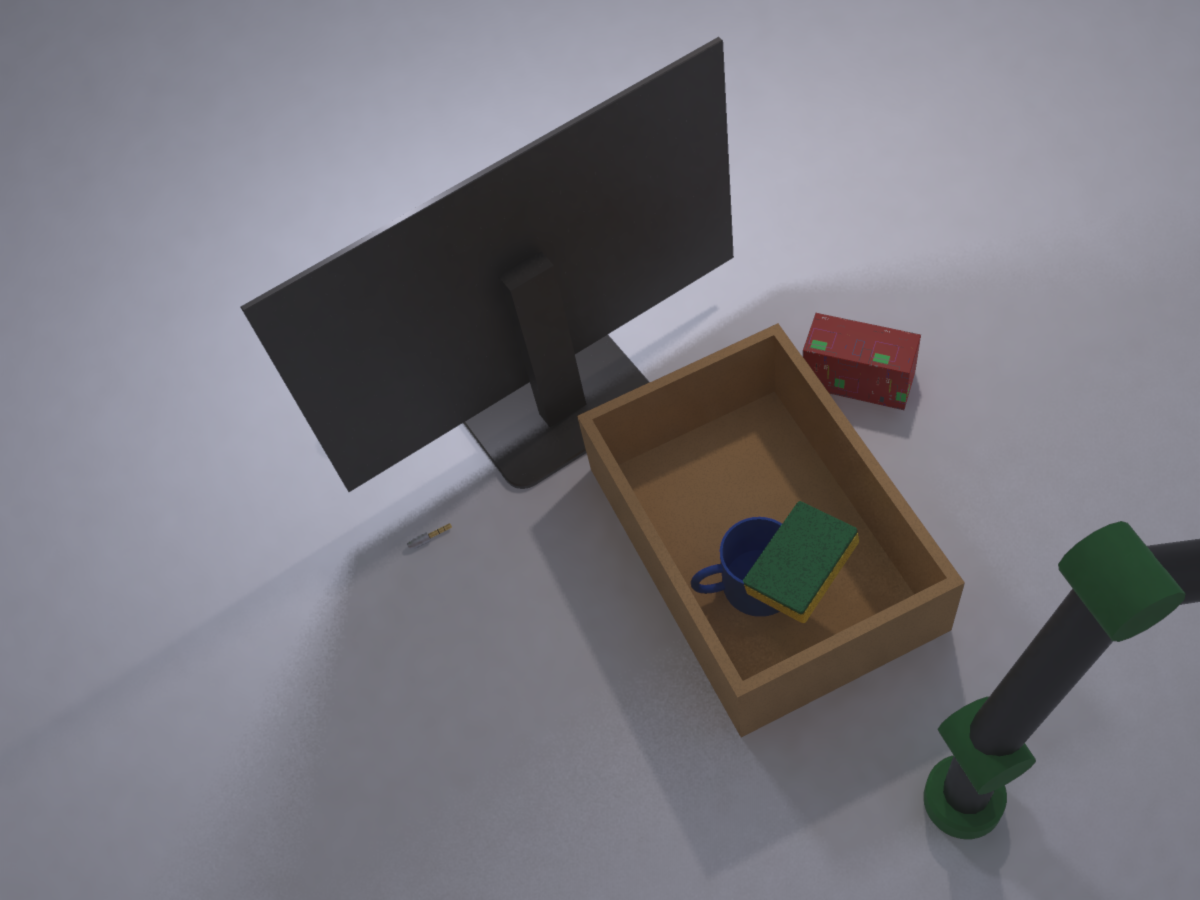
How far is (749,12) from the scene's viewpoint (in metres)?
1.939

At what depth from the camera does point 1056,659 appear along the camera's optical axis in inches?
38.48

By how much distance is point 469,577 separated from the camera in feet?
4.883

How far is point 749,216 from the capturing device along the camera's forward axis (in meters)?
1.726

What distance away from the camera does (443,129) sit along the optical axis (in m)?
1.887

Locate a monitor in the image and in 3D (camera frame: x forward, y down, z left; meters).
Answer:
[512,286], at (1.348, -0.174, 0.093)

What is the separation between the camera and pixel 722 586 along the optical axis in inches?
55.69

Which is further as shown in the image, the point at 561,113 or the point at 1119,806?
the point at 561,113

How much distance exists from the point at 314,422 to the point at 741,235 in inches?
26.09

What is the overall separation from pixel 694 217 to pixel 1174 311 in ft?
2.003

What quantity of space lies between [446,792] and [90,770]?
0.411 m

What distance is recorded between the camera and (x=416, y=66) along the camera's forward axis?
196.7 centimetres

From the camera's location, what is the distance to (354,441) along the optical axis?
1417 millimetres

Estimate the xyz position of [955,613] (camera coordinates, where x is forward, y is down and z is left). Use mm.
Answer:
(1344, 173, -376)

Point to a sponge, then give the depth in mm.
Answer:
(801, 561), 1321 mm

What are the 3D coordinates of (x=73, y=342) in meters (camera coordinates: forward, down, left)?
(1.755, -0.149, 0.728)

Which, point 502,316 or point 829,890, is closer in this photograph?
point 829,890

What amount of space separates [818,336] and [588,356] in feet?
0.975

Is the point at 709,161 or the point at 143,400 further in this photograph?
the point at 143,400
